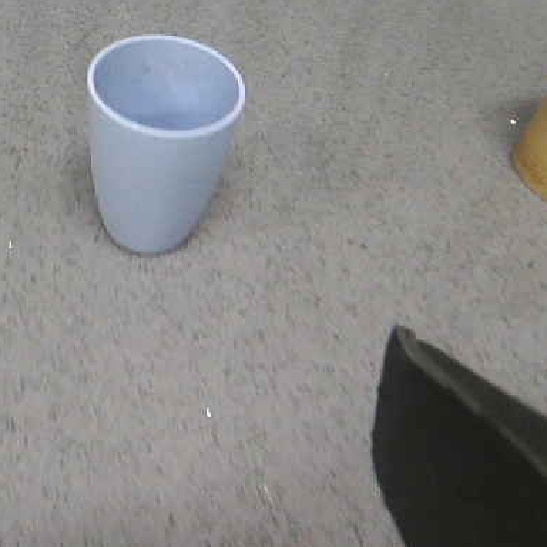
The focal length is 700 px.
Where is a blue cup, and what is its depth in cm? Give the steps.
Position in the image: (168, 97)
Edges: (165, 36), (165, 251)
Apparent span = 251 − 36 = 215 px
Actual span ≈ 12.0 cm
Distance from the camera = focal length × actual span / apparent span = 700 × 12.0 / 215 = 39.1 cm
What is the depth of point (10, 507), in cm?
30.7
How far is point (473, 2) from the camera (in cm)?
65.1
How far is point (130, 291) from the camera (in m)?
0.389
